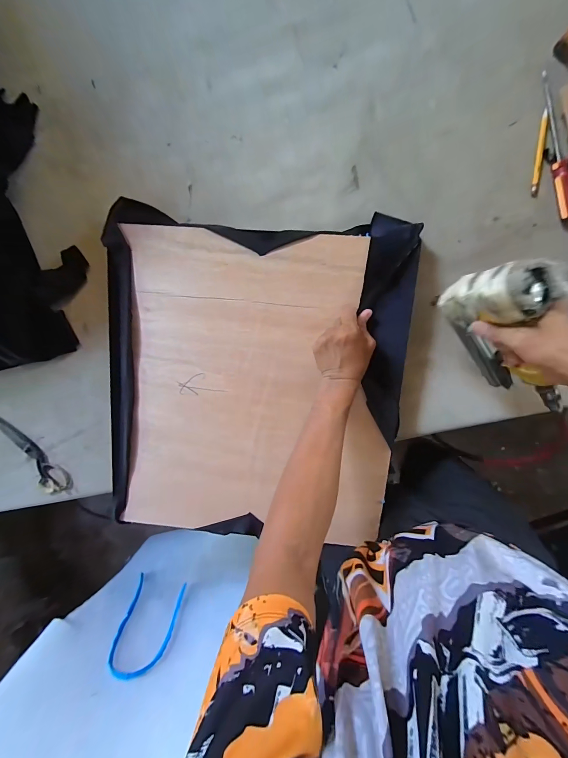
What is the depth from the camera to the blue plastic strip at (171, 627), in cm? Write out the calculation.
Opposite edges: (144, 575), (108, 667)
True span across the line of sight ≈ 36.9 cm
Span in pixels = √((144 − 108)² + (667 − 575)²) = 99 px
Focal length ≈ 300 px
Depth = focal length × true span / span in pixels = 300 × 36.9 / 99 = 111.8 cm
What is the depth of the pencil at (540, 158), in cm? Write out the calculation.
Opposite edges: (547, 109), (533, 198)
True span across the line of sight ≈ 14.0 cm
Span in pixels = √((547 − 533)² + (198 − 109)²) = 90 px
Depth = focal length × true span / span in pixels = 300 × 14.0 / 90 = 46.7 cm
